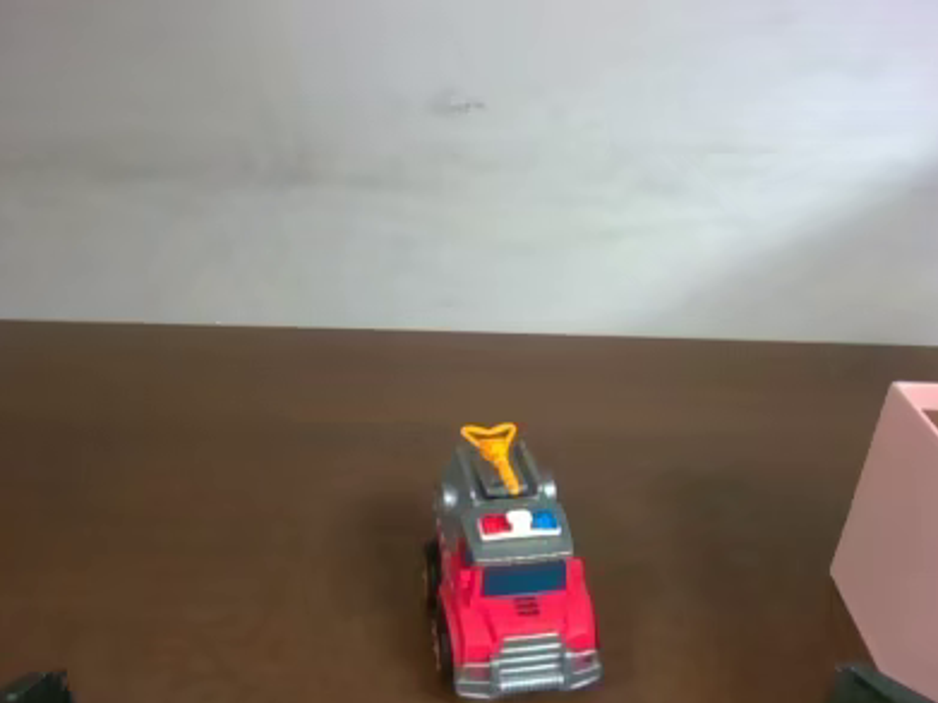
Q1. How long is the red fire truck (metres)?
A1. 0.111

